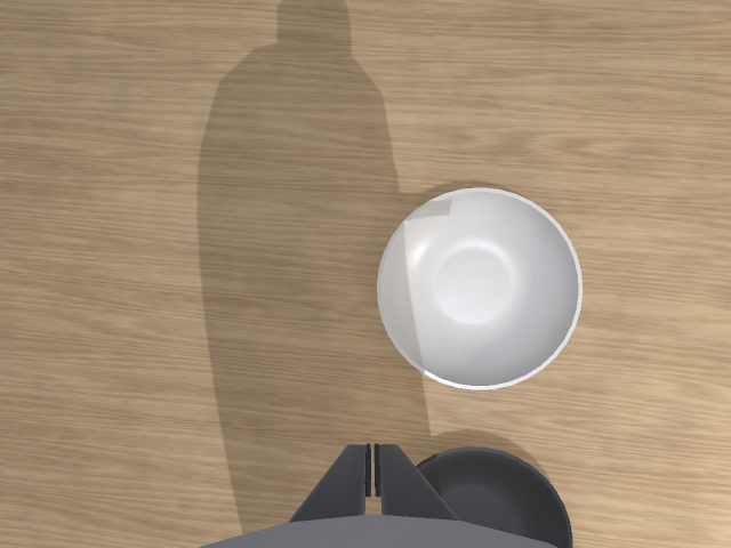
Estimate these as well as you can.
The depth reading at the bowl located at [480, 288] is 40.8 centimetres.
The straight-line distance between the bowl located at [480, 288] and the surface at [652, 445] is 19.0 centimetres.
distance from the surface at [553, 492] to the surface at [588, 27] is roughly 37.2 centimetres
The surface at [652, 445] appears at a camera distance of 40.2 centimetres.
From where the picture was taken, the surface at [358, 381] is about 42.2 centimetres away.
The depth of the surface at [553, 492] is 38.0 centimetres.
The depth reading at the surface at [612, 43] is 40.0 centimetres.
